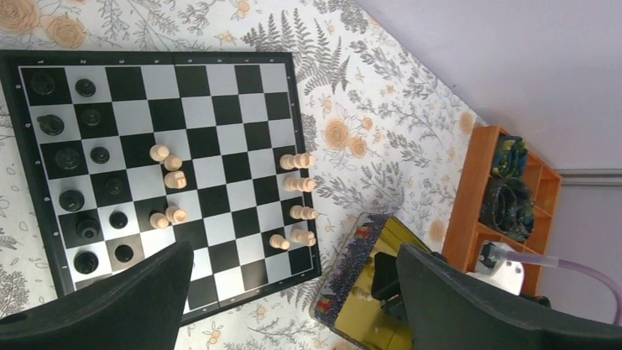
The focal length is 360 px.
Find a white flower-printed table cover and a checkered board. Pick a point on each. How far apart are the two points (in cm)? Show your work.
White flower-printed table cover: pixel (387, 121), depth ≈ 54.1 cm
Checkered board: pixel (206, 104), depth ≈ 38.0 cm
Difference across the image ≈ 22.9 cm
Depth difference = 54.1 - 38.0 = 16.1 cm
Straight-line distance = √(difference across the image² + depth difference²) = √(22.9² + 16.1²) = 28.0 cm
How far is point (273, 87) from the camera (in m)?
0.419
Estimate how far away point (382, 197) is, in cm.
54.6
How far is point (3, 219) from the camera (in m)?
0.309
